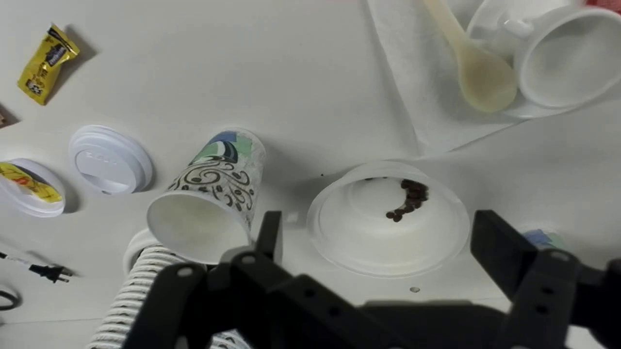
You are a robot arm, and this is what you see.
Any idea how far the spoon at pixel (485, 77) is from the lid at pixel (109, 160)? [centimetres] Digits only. 37.5
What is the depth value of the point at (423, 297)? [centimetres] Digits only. 50.8
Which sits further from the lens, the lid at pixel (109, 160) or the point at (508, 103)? lid at pixel (109, 160)
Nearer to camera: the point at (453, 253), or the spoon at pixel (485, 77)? spoon at pixel (485, 77)
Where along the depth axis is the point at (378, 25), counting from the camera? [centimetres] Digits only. 27.9
